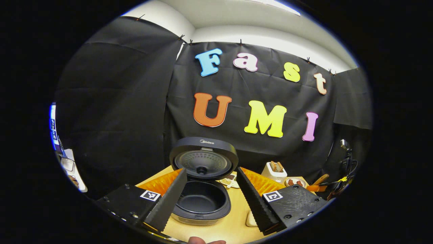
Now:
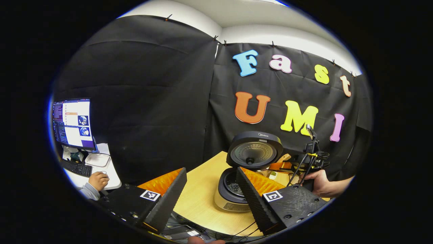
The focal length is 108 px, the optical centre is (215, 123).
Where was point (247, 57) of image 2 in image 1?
[210, 55]
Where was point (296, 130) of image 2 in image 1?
[262, 132]
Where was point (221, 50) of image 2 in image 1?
[185, 49]
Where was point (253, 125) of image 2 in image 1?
[213, 128]
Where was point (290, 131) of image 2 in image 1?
[255, 133]
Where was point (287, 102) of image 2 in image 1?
[250, 102]
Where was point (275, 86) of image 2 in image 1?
[238, 85]
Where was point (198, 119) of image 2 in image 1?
[155, 124]
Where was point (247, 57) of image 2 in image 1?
[210, 56]
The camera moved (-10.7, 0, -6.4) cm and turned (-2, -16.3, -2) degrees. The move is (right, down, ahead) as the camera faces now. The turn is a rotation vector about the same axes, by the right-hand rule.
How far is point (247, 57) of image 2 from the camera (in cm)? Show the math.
Match in image 1: (210, 56)
Lens distortion: too large to triangulate
Depth ≈ 89.7 cm
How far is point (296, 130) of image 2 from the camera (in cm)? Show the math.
Match in image 1: (262, 132)
Lens distortion: too large to triangulate
Depth ≈ 74.9 cm
